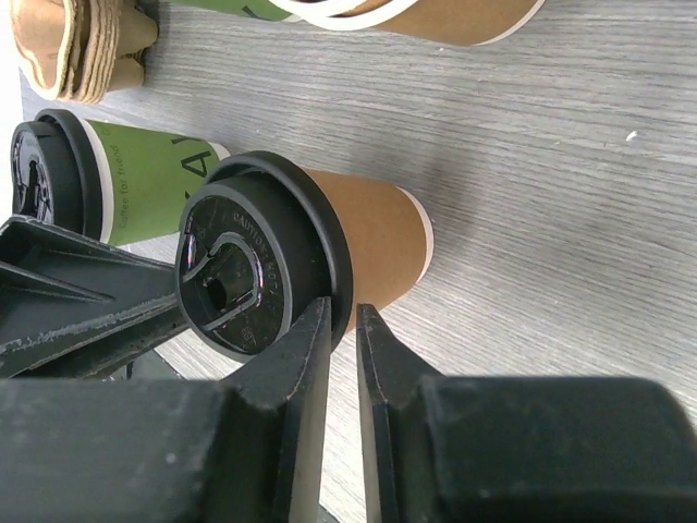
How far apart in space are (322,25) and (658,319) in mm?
165

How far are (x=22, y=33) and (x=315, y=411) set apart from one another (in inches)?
16.89

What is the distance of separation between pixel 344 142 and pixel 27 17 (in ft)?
1.007

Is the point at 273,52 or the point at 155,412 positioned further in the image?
the point at 273,52

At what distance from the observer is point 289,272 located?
0.465ft

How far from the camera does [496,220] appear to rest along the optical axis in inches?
7.87

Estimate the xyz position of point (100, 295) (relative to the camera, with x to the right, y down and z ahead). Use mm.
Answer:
(-104, 15, 177)

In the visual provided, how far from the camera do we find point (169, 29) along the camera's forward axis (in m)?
0.340

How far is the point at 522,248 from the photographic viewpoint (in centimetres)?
19.4

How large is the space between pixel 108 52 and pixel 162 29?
53mm

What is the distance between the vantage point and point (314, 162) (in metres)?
0.266

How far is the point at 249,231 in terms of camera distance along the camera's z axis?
155 mm

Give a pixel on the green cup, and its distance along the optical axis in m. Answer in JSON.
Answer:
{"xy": [153, 180], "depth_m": 0.258}

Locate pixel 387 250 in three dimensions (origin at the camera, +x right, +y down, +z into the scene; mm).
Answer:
(16, -5, 180)

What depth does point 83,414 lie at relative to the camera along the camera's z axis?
33 mm

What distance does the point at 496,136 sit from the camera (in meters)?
0.193

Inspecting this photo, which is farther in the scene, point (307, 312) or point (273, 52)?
point (273, 52)

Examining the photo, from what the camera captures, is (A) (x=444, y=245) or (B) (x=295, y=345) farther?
(A) (x=444, y=245)
